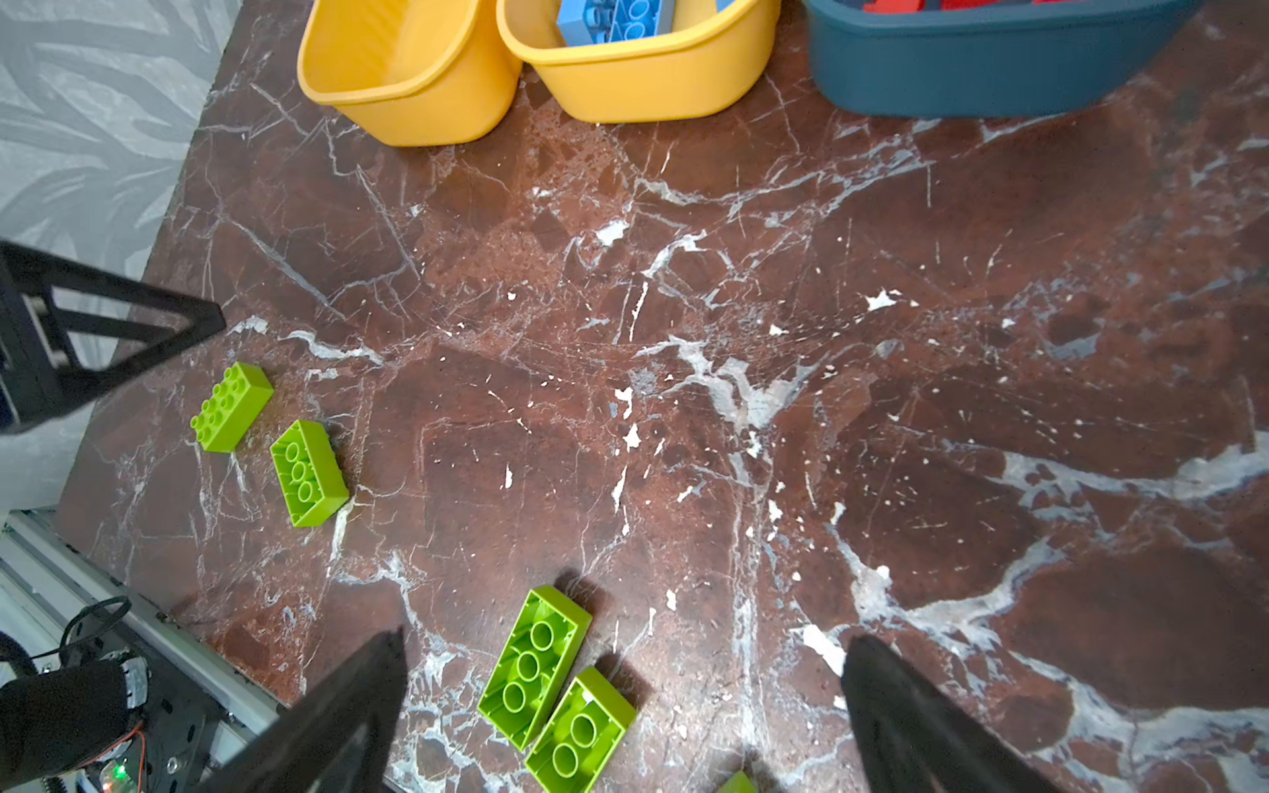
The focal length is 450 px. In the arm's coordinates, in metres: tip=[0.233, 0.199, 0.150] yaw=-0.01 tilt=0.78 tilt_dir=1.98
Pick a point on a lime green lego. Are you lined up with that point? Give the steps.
Lime green lego: at (552, 623)
Going straight down, the gripper lands at: (720, 572)
Gap right in the picture ≈ -0.083 m
Gap up in the picture ≈ -0.024 m
Picture right, in the arm's axes = (cos(yaw), sin(yaw)) = (cos(-0.01), sin(-0.01)) = (1.000, -0.010)
Picture up, in the arm's axes = (-sin(yaw), cos(yaw)) = (0.010, 1.000)
Move = gap right × picture right + gap up × picture up = -0.083 × (1.000, -0.010) + (-0.024) × (0.010, 1.000) = (-0.083, -0.023) m
Target = tip + move = (0.233, 0.199) + (-0.083, -0.023) = (0.150, 0.176) m
Distance to move = √((-0.083)² + (-0.023)²) = 0.086 m
Lined up (within 0.02 m)? 0.086 ≥ 0.02, so no
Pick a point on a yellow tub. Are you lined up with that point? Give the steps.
Yellow tub: at (676, 75)
Going straight down, the gripper lands at: (720, 572)
Gap right in the picture ≈ -0.003 m
Gap up in the picture ≈ 0.239 m
Picture right, in the arm's axes = (cos(yaw), sin(yaw)) = (cos(-0.01), sin(-0.01)) = (1.000, -0.010)
Picture up, in the arm's axes = (-sin(yaw), cos(yaw)) = (0.010, 1.000)
Move = gap right × picture right + gap up × picture up = -0.003 × (1.000, -0.010) + 0.239 × (0.010, 1.000) = (-0.001, 0.239) m
Target = tip + move = (0.233, 0.199) + (-0.001, 0.239) = (0.232, 0.438) m
Distance to move = √((-0.001)² + 0.239²) = 0.239 m
Lined up (within 0.02 m)? 0.239 ≥ 0.02, so no
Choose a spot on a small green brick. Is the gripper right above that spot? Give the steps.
Small green brick: at (310, 477)
Going straight down, the gripper lands at: (720, 572)
Gap right in the picture ≈ -0.277 m
Gap up in the picture ≈ 0.050 m
Picture right, in the arm's axes = (cos(yaw), sin(yaw)) = (cos(-0.01), sin(-0.01)) = (1.000, -0.010)
Picture up, in the arm's axes = (-sin(yaw), cos(yaw)) = (0.010, 1.000)
Move = gap right × picture right + gap up × picture up = -0.277 × (1.000, -0.010) + 0.050 × (0.010, 1.000) = (-0.277, 0.053) m
Target = tip + move = (0.233, 0.199) + (-0.277, 0.053) = (-0.044, 0.252) m
Distance to move = √((-0.277)² + 0.053²) = 0.282 m
Lined up (within 0.02 m)? 0.282 ≥ 0.02, so no
